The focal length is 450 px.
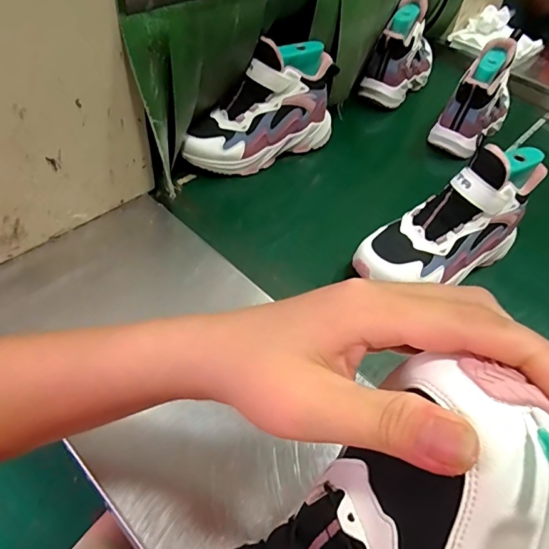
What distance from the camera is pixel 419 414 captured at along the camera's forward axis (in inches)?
5.89

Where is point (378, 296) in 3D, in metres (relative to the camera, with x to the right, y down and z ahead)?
(0.040, 0.008, 0.170)

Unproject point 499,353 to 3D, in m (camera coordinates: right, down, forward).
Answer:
(0.078, 0.027, 0.155)

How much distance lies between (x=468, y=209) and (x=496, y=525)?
0.431 m

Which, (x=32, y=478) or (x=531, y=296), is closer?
(x=531, y=296)

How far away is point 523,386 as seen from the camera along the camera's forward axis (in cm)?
15.0

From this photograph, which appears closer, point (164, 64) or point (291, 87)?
point (164, 64)

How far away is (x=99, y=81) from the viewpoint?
0.450m

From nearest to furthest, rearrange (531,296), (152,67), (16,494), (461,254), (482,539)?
(482,539) < (152,67) < (461,254) < (531,296) < (16,494)

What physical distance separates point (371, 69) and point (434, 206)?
38.4 centimetres

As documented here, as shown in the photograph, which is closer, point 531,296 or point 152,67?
point 152,67

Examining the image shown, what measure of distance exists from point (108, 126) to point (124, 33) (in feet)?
0.314

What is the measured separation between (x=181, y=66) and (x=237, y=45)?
0.097 m

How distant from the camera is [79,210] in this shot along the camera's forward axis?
1.678 feet

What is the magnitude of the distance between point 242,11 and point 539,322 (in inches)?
20.30

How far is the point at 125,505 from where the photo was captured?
13.45 inches

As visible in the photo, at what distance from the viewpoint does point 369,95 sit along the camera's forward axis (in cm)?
79.7

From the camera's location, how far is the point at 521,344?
15.2 cm

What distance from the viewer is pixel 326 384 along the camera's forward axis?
165mm

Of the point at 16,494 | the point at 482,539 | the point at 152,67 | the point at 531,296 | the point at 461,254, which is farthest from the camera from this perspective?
the point at 16,494

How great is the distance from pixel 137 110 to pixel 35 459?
84.2 centimetres

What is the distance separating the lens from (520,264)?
2.073ft

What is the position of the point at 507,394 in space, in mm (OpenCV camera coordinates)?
(77, 40, 148)
